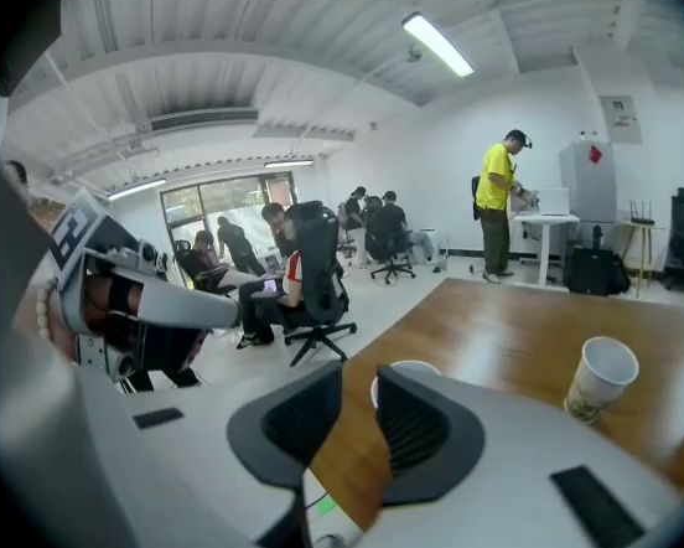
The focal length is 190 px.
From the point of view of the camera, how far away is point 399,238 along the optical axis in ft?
7.72

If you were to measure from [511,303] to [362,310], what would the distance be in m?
1.68

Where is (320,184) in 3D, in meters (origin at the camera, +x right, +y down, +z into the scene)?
(-0.658, -2.579, 5.078)

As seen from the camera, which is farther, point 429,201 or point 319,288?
point 429,201

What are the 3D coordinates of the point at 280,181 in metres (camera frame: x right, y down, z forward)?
(-1.787, -2.606, 4.929)

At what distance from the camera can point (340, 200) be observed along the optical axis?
479.2 centimetres

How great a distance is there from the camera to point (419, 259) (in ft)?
9.42

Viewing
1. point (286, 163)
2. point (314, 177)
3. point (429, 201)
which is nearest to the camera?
point (429, 201)

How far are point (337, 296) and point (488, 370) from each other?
106.2 centimetres

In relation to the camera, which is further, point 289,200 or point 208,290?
point 289,200

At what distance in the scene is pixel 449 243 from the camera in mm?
2880

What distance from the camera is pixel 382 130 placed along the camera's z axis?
3113 mm

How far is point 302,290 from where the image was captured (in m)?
1.10

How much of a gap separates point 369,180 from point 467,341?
413.5cm

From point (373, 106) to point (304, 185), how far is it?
9.850ft

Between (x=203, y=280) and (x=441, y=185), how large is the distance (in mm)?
3681

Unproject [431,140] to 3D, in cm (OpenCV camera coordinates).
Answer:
(144.3, -220.5, 246.0)

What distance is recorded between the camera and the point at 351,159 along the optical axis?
13.198 feet

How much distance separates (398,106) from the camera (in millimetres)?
2522

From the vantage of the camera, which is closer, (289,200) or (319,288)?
(319,288)

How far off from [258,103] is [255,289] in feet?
8.67

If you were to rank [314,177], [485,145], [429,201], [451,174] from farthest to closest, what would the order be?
[314,177] > [429,201] > [451,174] > [485,145]

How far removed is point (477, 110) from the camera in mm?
1719
